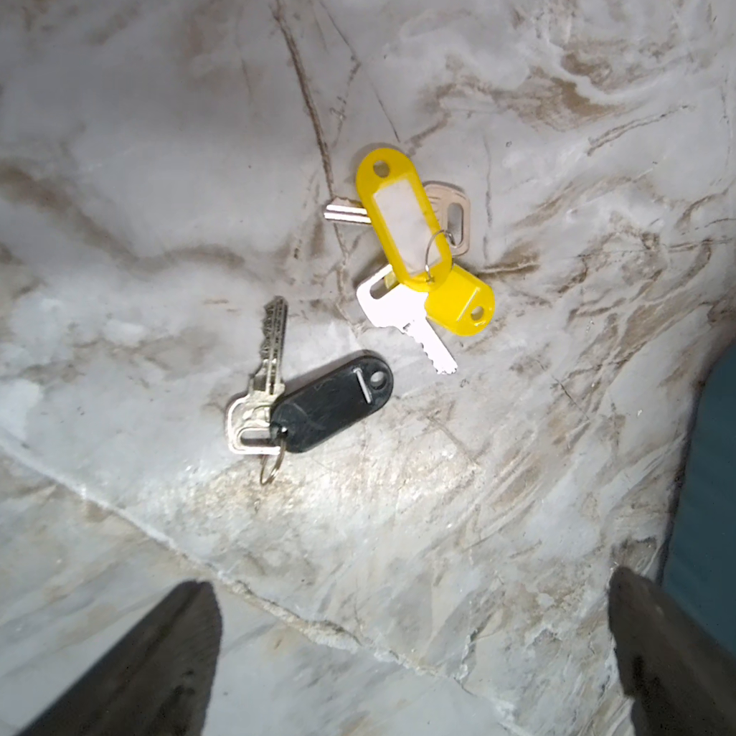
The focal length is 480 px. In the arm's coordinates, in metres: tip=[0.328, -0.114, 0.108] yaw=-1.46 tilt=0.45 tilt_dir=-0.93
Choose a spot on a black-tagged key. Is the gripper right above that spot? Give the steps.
Black-tagged key: at (344, 394)
Spot straight below the gripper: (320, 414)
Gap right in the image ≈ 0.010 m
Gap up in the image ≈ 0.006 m
Image right, in the arm's axes = (cos(yaw), sin(yaw)) = (cos(-1.46), sin(-1.46)) = (0.111, -0.994)
Image up, in the arm's axes = (-sin(yaw), cos(yaw)) = (0.994, 0.111)
Move = gap right × image right + gap up × image up = 0.010 × (0.111, -0.994) + 0.006 × (0.994, 0.111) = (0.007, -0.009) m
Goal = tip + move = (0.328, -0.114) + (0.007, -0.009) = (0.335, -0.123) m
Distance to move = √(0.007² + (-0.009)²) = 0.011 m
Lined up (within 0.02 m)? 0.011 < 0.02, so yes
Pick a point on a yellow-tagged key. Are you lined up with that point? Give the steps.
Yellow-tagged key: at (392, 194)
Spot straight below the gripper: (320, 414)
Gap right in the image ≈ 0.027 m
Gap up in the image ≈ 0.073 m
Image right, in the arm's axes = (cos(yaw), sin(yaw)) = (cos(-1.46), sin(-1.46)) = (0.111, -0.994)
Image up, in the arm's axes = (-sin(yaw), cos(yaw)) = (0.994, 0.111)
Move = gap right × image right + gap up × image up = 0.027 × (0.111, -0.994) + 0.073 × (0.994, 0.111) = (0.076, -0.019) m
Goal = tip + move = (0.328, -0.114) + (0.076, -0.019) = (0.404, -0.133) m
Distance to move = √(0.076² + (-0.019)²) = 0.078 m
Lined up (within 0.02 m)? 0.078 ≥ 0.02, so no
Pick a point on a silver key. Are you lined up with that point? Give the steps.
Silver key: at (392, 310)
Spot straight below the gripper: (320, 414)
Gap right in the image ≈ 0.029 m
Gap up in the image ≈ 0.034 m
Image right, in the arm's axes = (cos(yaw), sin(yaw)) = (cos(-1.46), sin(-1.46)) = (0.111, -0.994)
Image up, in the arm's axes = (-sin(yaw), cos(yaw)) = (0.994, 0.111)
Move = gap right × image right + gap up × image up = 0.029 × (0.111, -0.994) + 0.034 × (0.994, 0.111) = (0.037, -0.025) m
Goal = tip + move = (0.328, -0.114) + (0.037, -0.025) = (0.365, -0.139) m
Distance to move = √(0.037² + (-0.025)²) = 0.045 m
Lined up (within 0.02 m)? 0.045 ≥ 0.02, so no
